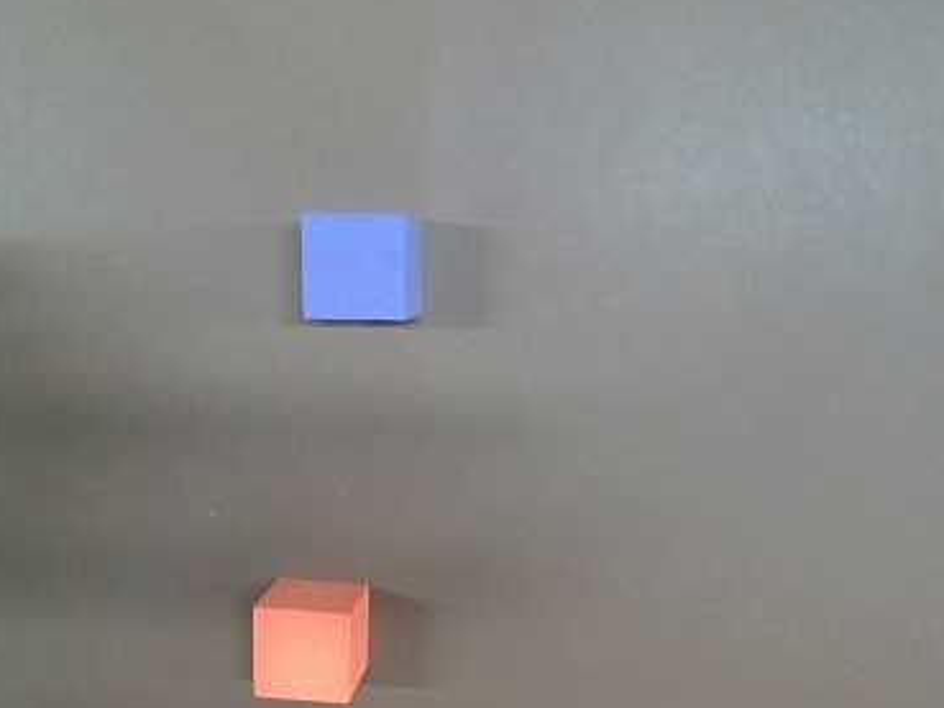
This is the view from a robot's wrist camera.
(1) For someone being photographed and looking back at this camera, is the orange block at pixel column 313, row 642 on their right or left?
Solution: Right
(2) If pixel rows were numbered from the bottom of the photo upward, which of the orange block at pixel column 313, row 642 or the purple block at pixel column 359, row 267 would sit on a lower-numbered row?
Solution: The orange block
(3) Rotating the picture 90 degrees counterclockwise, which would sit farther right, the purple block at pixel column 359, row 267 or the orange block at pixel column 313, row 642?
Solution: The orange block
